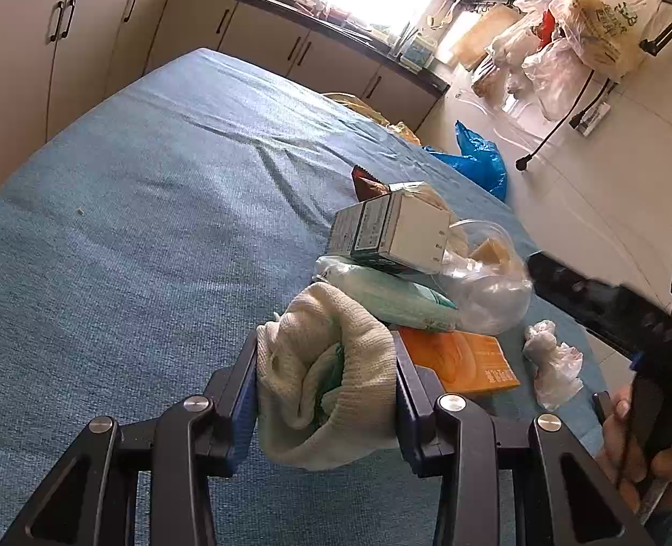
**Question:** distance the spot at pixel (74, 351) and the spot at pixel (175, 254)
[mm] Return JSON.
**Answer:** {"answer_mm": 76}

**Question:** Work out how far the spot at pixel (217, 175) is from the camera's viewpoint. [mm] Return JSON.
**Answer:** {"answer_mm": 220}

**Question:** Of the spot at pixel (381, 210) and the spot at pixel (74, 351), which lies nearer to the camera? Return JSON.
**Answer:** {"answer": "spot at pixel (74, 351)"}

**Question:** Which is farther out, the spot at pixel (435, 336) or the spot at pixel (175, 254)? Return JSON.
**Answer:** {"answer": "spot at pixel (435, 336)"}

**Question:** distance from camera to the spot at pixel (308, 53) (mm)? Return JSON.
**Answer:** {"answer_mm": 1275}

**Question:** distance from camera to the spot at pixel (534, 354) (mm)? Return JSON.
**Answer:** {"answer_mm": 267}

